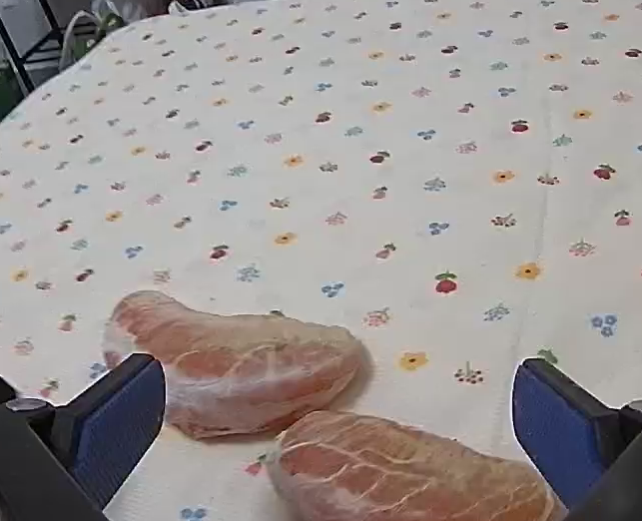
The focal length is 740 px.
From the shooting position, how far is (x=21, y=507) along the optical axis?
2.74 inches

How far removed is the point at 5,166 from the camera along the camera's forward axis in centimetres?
37.7

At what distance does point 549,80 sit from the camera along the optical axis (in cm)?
29.7

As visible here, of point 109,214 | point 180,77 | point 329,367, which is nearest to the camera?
point 329,367

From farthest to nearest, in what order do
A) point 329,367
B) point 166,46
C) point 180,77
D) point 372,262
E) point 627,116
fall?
point 166,46, point 180,77, point 627,116, point 372,262, point 329,367

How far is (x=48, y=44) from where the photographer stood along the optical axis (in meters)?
2.037

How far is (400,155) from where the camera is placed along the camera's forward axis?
0.938 ft

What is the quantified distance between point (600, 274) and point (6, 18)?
2.101 meters

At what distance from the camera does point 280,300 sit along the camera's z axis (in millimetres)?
244

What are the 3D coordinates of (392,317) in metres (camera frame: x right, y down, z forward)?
(0.022, 0.017, 0.224)

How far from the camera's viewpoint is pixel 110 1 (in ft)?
5.569

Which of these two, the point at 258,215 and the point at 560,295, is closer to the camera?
the point at 560,295

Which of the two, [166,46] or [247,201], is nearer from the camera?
[247,201]

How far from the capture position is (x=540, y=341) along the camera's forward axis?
0.657ft

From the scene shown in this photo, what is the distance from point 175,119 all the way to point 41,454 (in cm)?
29.7

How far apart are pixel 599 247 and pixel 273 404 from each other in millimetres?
110

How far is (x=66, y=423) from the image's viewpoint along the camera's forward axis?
102 millimetres

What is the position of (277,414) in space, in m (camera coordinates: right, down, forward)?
(-0.012, 0.042, 0.198)

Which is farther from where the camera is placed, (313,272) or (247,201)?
(247,201)

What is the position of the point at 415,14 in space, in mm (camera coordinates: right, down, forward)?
(50, -129, 377)

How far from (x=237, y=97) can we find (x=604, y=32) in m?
0.180

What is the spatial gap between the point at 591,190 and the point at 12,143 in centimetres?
31.4

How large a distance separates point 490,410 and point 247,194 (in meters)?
0.145
